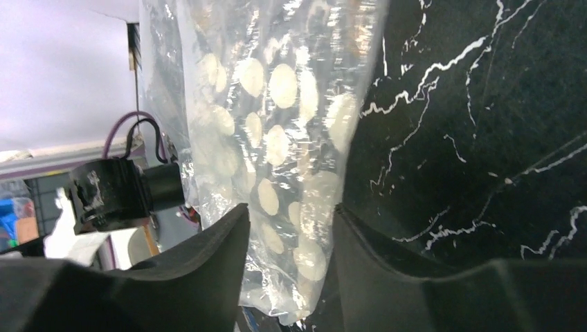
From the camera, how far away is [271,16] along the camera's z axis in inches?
7.81

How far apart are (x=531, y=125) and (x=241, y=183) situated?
0.231 metres

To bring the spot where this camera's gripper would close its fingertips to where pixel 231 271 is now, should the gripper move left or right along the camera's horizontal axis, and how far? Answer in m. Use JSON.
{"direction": "left", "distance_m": 0.020}

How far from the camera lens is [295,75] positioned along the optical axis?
7.54 inches

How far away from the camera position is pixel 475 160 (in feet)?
0.378

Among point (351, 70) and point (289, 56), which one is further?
point (289, 56)

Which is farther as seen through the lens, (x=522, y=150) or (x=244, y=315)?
(x=244, y=315)

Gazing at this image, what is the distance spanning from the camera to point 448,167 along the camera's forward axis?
0.408ft

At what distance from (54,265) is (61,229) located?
0.477m

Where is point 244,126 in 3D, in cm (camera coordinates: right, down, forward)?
(-4.3, -3.7, 25.9)

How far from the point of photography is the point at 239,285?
121 millimetres

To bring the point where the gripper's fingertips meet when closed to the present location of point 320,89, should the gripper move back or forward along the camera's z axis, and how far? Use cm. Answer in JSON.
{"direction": "forward", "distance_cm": 2.6}

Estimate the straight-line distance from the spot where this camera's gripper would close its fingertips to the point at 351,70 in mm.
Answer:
77

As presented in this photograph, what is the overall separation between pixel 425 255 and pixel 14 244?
2.623 m

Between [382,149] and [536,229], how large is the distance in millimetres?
69

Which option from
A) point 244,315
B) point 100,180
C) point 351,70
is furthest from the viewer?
point 244,315

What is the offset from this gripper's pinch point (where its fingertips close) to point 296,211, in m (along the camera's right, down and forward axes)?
(0.004, 0.012, 0.071)

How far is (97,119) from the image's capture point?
2.103 feet

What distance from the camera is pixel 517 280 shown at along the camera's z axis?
0.033 metres

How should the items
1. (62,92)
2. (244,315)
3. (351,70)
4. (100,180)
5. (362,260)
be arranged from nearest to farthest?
(362,260), (351,70), (100,180), (244,315), (62,92)

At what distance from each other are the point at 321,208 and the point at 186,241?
4.57 inches

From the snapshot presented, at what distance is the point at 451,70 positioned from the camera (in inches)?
4.53

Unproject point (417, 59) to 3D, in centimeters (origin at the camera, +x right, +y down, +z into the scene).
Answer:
(5.2, -4.6, 12.5)

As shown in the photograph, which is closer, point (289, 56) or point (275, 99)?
point (289, 56)

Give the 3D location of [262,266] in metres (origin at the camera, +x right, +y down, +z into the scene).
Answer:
(-0.028, 0.088, 0.271)

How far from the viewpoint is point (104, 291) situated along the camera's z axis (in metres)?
0.041

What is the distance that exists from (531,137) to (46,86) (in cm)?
69.5
